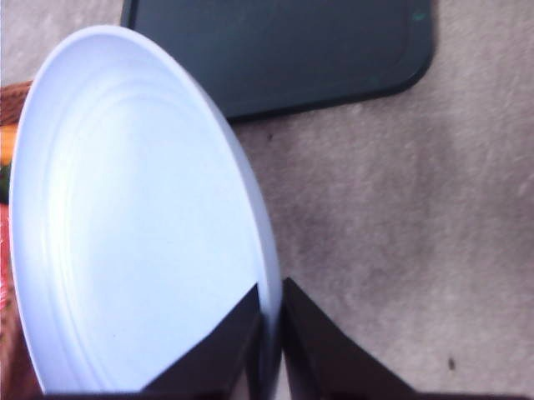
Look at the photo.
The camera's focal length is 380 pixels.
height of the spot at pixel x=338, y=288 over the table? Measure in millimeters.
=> Its height is 0 millimeters.
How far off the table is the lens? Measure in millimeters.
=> The camera is at 206 millimeters.
